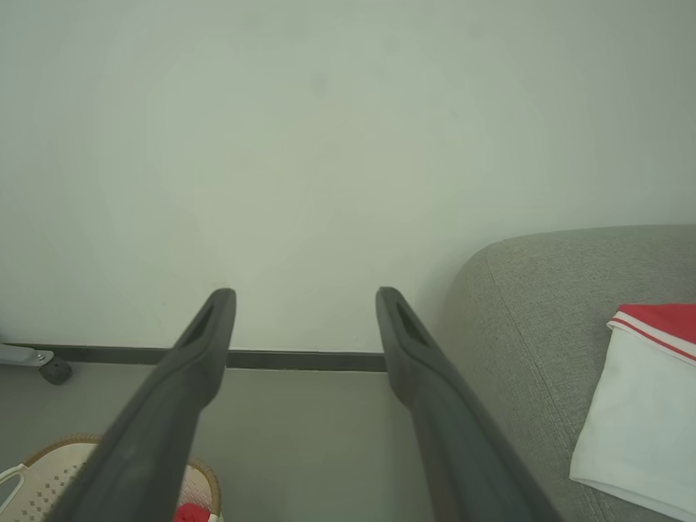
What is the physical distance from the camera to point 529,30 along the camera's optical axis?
0.413 metres

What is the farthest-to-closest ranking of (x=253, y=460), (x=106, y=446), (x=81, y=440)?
(x=253, y=460) > (x=81, y=440) > (x=106, y=446)

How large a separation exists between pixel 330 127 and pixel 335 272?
0.738 feet

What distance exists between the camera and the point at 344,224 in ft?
1.798

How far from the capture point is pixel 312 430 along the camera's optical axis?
1.967 ft

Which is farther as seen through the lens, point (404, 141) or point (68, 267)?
point (68, 267)

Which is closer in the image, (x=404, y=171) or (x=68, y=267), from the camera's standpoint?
(x=404, y=171)

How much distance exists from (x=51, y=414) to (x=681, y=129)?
3.697 feet

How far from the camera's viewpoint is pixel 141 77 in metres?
0.458

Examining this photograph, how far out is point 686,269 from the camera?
1.123ft

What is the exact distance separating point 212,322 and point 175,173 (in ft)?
1.653

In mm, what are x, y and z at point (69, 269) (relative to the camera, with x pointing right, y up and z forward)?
(-531, -14, 630)

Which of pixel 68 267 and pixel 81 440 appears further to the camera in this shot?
pixel 68 267

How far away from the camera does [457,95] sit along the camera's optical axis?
0.450m

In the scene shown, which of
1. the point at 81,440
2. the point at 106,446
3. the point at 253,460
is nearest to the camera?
the point at 106,446

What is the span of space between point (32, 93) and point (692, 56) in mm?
831

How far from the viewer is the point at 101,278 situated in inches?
25.03

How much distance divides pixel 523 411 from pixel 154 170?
21.90 inches

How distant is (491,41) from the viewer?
42.0 cm

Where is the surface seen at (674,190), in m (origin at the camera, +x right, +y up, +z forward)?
(0.427, 0.092, 0.487)

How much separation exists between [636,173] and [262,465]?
0.683 meters

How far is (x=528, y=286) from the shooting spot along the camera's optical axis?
37.0 centimetres

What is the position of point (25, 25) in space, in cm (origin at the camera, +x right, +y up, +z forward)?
(-42.0, 31.1, 43.1)
